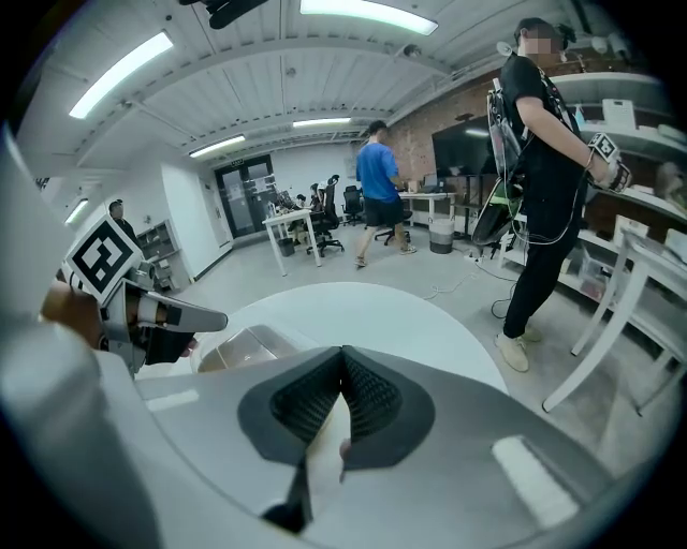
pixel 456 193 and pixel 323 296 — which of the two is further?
pixel 456 193

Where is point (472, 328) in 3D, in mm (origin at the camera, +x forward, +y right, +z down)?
(857, 842, 401)

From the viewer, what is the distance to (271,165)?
13.147 ft

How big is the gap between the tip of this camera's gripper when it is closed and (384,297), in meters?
0.228

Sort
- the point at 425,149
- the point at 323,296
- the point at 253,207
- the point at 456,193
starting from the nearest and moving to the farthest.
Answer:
the point at 323,296, the point at 456,193, the point at 425,149, the point at 253,207

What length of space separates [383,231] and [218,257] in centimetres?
404.3

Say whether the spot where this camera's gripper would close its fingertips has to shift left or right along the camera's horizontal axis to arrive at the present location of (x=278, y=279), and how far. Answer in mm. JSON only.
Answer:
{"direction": "left", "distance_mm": 836}

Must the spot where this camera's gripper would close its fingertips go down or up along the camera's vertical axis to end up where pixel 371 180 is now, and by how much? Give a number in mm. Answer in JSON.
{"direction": "up", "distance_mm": 964}

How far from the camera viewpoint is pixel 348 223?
474.3 cm

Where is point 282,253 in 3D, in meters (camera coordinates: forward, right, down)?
(2.865, -1.115, -0.254)

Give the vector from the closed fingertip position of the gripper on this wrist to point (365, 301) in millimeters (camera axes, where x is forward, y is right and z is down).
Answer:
(216, 51, 17)

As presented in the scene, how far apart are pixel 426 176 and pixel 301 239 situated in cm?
279.3

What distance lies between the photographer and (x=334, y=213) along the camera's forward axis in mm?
2479

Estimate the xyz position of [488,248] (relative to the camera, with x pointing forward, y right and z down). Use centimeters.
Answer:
(181.2, 202.7, -26.7)

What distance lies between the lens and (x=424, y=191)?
2.503 m

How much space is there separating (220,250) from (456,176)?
17.009ft

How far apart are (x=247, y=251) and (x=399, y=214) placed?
3.787 meters

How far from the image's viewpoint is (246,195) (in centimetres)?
413.6

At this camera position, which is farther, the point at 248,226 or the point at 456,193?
the point at 248,226

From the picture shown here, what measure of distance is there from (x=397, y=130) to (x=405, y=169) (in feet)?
3.185

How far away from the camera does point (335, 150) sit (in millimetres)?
4263

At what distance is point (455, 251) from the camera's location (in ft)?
6.273

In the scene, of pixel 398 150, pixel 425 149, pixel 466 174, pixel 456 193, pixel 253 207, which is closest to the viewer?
pixel 466 174

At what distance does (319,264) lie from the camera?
2150 mm

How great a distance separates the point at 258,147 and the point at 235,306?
4.196 meters

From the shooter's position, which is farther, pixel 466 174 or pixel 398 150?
pixel 398 150

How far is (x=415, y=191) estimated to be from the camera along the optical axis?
2.855 meters
